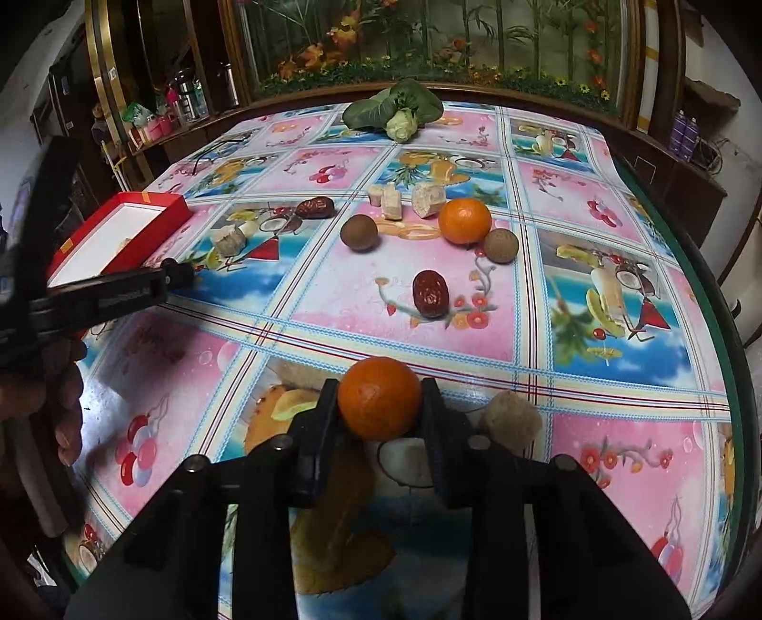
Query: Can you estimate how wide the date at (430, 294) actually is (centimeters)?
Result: 1.9 cm
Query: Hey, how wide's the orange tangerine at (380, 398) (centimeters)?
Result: 2.9 cm
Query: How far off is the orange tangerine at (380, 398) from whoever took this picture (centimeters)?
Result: 9.6 cm
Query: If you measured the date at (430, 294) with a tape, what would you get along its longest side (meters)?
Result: 0.027 m
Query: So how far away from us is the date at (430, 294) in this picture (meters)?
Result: 0.147 m
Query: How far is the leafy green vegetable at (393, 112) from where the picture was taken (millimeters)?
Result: 314 mm
